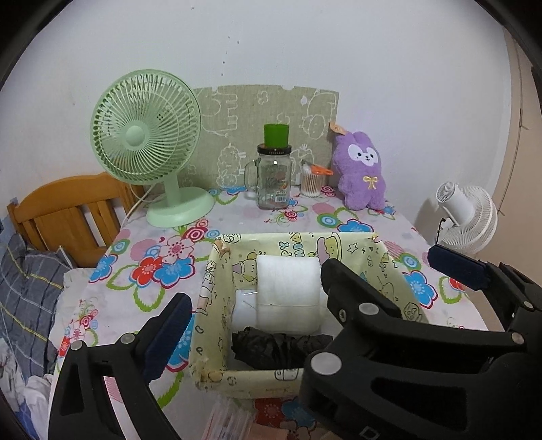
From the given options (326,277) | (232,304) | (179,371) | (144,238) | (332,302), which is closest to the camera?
(332,302)

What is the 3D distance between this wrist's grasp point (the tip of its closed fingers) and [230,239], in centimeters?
11.1

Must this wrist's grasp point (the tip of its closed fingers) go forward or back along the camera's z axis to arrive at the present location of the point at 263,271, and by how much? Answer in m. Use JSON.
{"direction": "forward", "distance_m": 0.092}

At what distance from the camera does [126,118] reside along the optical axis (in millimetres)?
230

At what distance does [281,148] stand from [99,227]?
0.661 metres

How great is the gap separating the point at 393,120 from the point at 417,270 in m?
0.467

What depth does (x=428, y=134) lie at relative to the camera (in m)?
0.514

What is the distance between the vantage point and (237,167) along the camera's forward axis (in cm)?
54.5

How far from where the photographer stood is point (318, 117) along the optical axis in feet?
1.581

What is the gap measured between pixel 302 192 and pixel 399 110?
0.423m

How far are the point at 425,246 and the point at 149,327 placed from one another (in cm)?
49.4

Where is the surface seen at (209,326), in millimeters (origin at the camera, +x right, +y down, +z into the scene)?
(-51, 72, 151)

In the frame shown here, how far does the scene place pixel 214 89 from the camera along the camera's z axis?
1.340 feet

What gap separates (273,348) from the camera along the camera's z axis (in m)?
0.176

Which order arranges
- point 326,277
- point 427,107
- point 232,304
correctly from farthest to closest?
point 427,107
point 232,304
point 326,277

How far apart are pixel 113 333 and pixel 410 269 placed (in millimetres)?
498

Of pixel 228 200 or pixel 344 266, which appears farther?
pixel 228 200

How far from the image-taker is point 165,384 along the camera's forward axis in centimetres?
16.8

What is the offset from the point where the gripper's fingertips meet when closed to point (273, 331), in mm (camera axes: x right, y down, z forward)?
(0, 68, 80)

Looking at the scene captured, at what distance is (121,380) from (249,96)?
0.557 metres

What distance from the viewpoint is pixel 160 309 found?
250mm

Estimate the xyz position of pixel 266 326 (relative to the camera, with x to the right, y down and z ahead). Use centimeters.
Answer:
(-0.7, 9.7, 21.2)

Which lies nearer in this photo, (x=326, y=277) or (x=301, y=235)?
(x=326, y=277)

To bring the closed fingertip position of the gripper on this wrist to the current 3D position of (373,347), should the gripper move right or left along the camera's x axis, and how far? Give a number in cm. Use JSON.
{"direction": "right", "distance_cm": 3.2}

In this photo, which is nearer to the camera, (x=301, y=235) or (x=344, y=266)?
(x=344, y=266)

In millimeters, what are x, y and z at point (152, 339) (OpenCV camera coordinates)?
(-52, 44, 71)

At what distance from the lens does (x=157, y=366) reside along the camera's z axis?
6.9 centimetres
